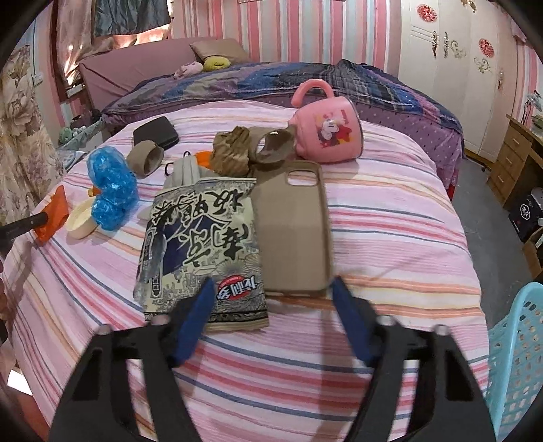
Of the spot located at column 291, row 231 and the spot located at column 200, row 245, which is a longer way from the camera?
the spot located at column 291, row 231
Checking: how far is the pink mug located at column 325, row 131 from my camera right now?
approximately 195 mm
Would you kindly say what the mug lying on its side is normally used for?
Holding drinks
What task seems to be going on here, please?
Sorting or picking up assorted items
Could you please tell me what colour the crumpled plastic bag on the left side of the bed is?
The crumpled plastic bag is blue.
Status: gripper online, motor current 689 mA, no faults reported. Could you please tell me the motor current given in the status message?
The reported motor current is 689 mA.
Looking at this photo, would you say point column 418, row 73 is nearer to the camera than point column 240, row 183? True or false?
false
